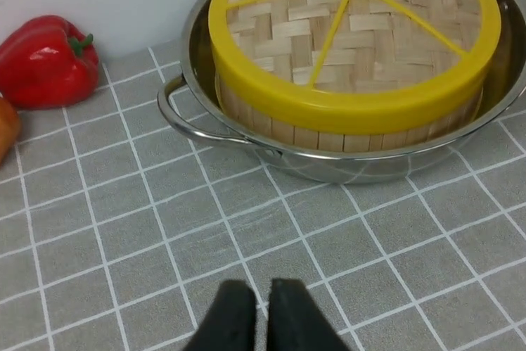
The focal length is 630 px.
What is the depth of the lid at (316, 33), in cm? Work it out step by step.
Real size ≈ 21.1 cm
Edges: (210, 33), (499, 33)
Size in the image = 499 - 210 = 289 px
Depth = focal length · real size / size in the image = 630 · 21.1 / 289 = 46.0 cm
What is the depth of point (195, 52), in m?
0.51
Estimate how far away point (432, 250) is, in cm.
44.8
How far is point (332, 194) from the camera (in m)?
0.49
